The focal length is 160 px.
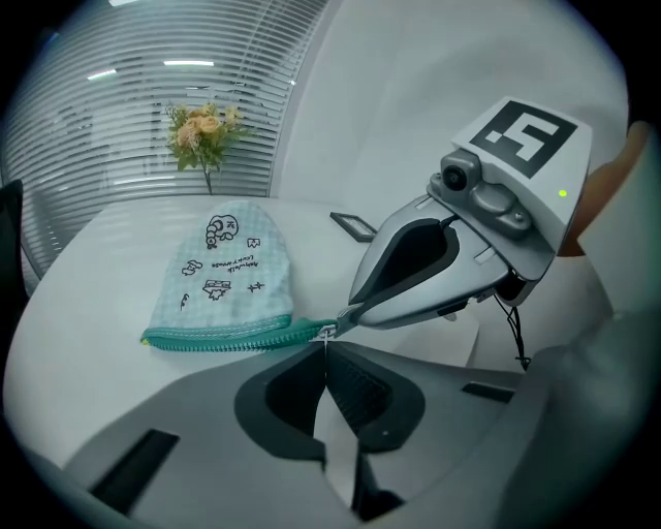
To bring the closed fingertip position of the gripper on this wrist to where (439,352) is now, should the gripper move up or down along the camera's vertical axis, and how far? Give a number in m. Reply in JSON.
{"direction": "down", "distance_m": 0.080}

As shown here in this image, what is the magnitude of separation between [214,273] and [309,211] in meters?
0.380

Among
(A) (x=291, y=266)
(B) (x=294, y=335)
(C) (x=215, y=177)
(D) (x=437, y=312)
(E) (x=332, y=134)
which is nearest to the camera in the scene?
(D) (x=437, y=312)

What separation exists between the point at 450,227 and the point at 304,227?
0.322m

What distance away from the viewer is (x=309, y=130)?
15.52 inches

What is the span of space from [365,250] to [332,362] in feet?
1.014

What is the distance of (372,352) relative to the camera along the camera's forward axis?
0.280 feet

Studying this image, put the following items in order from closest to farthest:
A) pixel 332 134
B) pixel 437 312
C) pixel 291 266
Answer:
pixel 437 312 → pixel 291 266 → pixel 332 134

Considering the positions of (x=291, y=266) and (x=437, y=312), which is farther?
(x=291, y=266)

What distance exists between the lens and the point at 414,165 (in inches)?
15.21

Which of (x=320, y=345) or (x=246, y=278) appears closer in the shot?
(x=320, y=345)

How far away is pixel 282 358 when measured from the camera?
7.9cm

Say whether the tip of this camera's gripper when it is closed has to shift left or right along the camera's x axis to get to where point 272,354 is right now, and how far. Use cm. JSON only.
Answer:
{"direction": "left", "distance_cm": 4.2}

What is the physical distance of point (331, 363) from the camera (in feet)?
0.311

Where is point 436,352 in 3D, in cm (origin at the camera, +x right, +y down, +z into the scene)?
(15.8, 13.1, 18.6)

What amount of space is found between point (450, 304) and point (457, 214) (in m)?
0.064

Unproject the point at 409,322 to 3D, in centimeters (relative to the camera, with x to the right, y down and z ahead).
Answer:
(5.2, 3.8, 9.2)

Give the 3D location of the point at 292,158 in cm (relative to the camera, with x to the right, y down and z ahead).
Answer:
(-11.8, -34.0, 43.4)

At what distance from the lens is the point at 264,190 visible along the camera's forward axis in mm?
469

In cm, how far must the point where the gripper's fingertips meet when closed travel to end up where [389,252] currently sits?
7.4

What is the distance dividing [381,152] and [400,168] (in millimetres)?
103

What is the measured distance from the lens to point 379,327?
9.8 centimetres

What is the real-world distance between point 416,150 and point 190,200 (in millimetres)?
658

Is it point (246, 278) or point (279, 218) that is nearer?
point (246, 278)

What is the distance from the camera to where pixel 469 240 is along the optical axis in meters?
0.080

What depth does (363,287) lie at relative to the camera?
0.110 metres

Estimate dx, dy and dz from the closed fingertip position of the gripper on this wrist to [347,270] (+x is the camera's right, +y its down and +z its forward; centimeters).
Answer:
(2.4, -4.3, 17.3)
